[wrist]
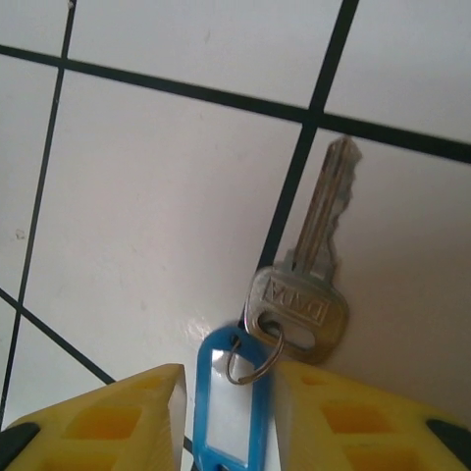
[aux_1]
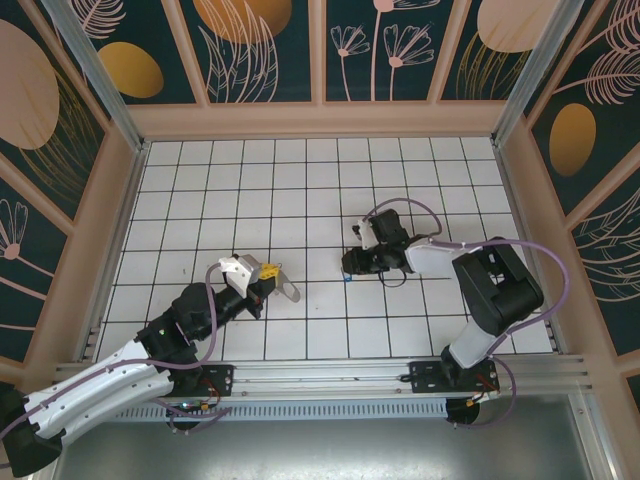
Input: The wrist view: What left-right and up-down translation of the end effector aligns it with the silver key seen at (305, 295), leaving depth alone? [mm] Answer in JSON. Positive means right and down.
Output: {"right_mm": 19, "down_mm": -18}
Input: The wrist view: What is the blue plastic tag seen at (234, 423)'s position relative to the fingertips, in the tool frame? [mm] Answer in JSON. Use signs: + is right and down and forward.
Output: {"right_mm": 2, "down_mm": 22, "forward_mm": 6}
